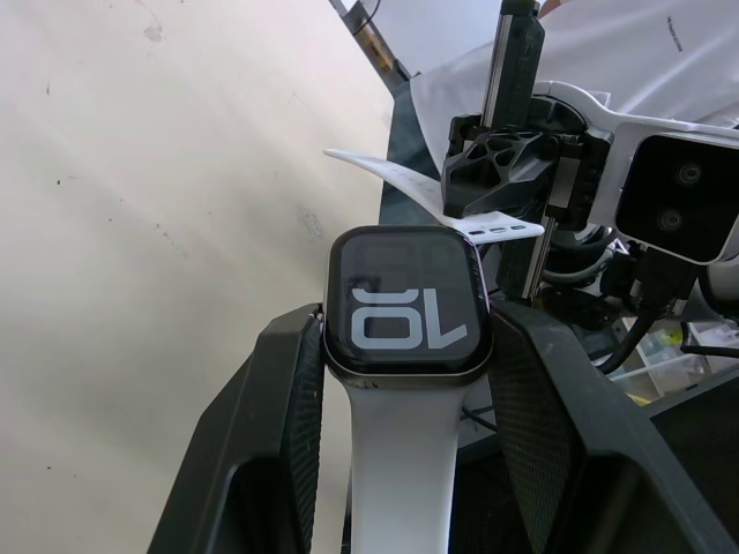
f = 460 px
depth to point (x=350, y=252): 10.2 cm
estimated depth of point (x=162, y=206): 20.5 cm
extra depth of point (x=649, y=120) over the watch at (x=408, y=301): 6.2 cm
